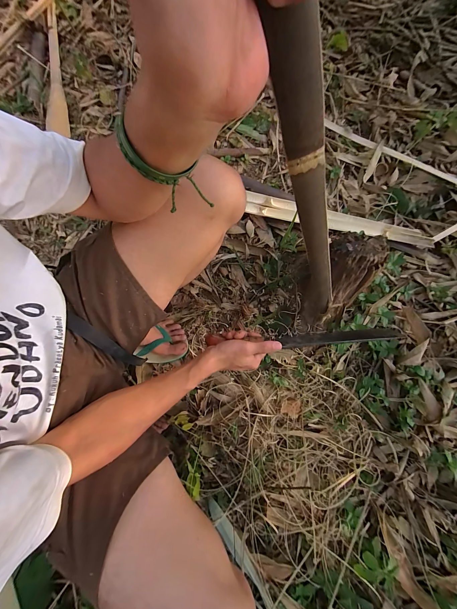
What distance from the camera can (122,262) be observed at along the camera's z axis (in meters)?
0.35

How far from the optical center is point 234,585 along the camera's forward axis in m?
0.30

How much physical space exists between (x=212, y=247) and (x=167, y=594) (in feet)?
1.45

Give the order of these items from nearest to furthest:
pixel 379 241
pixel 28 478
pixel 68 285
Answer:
pixel 28 478
pixel 68 285
pixel 379 241

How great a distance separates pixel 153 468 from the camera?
36.0 cm

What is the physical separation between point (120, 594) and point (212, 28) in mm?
503

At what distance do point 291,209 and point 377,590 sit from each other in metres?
0.94

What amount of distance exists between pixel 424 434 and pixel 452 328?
0.33 m

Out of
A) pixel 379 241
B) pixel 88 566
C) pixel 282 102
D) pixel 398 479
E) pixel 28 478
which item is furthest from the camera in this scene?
pixel 398 479

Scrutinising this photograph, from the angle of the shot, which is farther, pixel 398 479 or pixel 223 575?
pixel 398 479

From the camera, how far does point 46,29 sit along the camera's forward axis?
984 millimetres

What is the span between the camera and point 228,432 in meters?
0.60

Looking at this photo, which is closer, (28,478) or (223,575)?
(28,478)

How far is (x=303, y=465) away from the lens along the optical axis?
1.935 ft

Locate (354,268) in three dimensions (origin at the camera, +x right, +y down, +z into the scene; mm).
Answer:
(258, -75, 492)

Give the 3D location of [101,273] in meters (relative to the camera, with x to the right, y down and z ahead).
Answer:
(-0.195, -0.047, 0.367)

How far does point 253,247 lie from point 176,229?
40.7cm

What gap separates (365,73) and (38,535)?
1.66 meters

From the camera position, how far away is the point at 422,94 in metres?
0.99

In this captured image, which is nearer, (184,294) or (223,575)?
(223,575)

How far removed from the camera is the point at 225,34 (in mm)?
102

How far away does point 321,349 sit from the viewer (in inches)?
25.49

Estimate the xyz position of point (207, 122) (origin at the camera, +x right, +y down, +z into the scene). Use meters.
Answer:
(-0.012, -0.105, 0.137)
